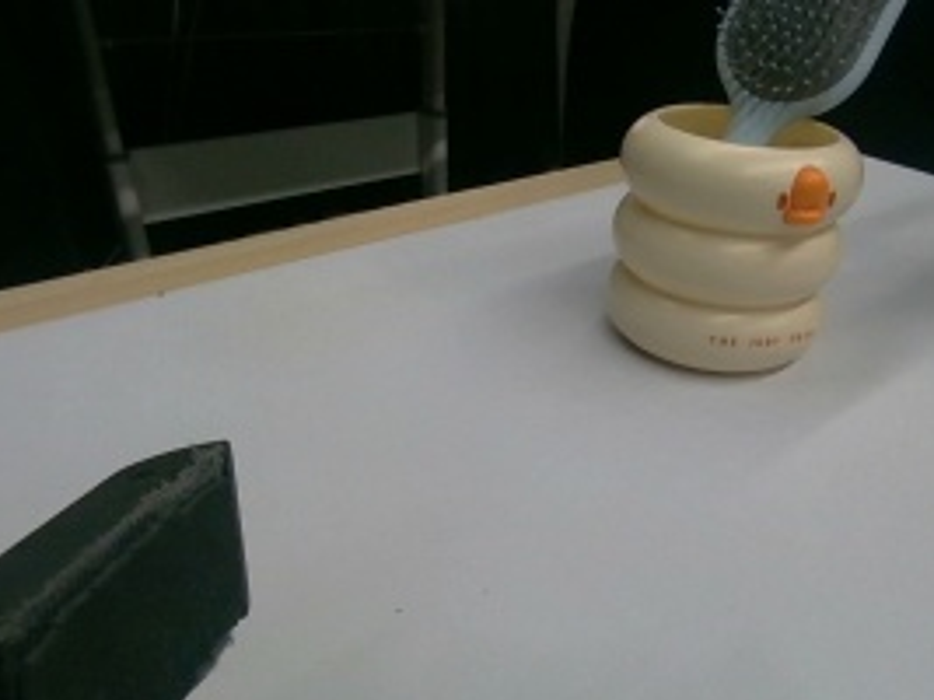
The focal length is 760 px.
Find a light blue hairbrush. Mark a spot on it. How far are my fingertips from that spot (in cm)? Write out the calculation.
Where the fingertips would meet: pixel (610, 470), depth ≈ 11.4 cm
Light blue hairbrush: pixel (799, 43), depth ≈ 31.6 cm
Forward = object depth − fingertip depth = 31.6 − 11.4 = 20.2 cm
Right of the fingertips ≈ 9.6 cm
Down from the fingertips ≈ -16.5 cm
Distance = √(forward² + right² + down²) = √(20.2² + 9.6² + (-16.5)²) = 27.8 cm
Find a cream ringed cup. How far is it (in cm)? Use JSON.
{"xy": [725, 239], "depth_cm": 30.6}
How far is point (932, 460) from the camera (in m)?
0.304
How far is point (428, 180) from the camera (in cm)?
199.1
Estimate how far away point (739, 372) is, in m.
0.350
